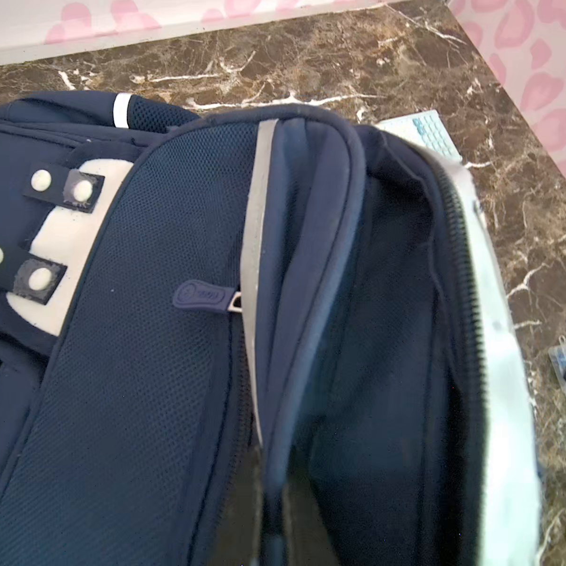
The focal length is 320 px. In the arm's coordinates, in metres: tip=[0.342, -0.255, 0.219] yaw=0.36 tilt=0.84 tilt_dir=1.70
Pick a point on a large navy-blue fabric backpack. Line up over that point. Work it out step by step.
Large navy-blue fabric backpack: pixel (173, 345)
Going straight down, the gripper lands at: (271, 460)
Offset right in the image ≈ -0.034 m
Offset up in the image ≈ 0.038 m
Image right, in the arm's axes = (cos(yaw), sin(yaw)) = (cos(0.36), sin(0.36)) = (0.936, 0.352)
Image up, in the arm's axes = (-sin(yaw), cos(yaw)) = (-0.352, 0.936)
Move = offset right · image right + offset up · image up = -0.034 · (0.936, 0.352) + 0.038 · (-0.352, 0.936) = (-0.045, 0.024) m
New position = tip + move = (0.342, -0.255) + (-0.045, 0.024) = (0.297, -0.231) m
Distance to move = √((-0.045)² + 0.024²) = 0.051 m
Already lined up (within 0.02 m)? 0.051 ≥ 0.02, so no
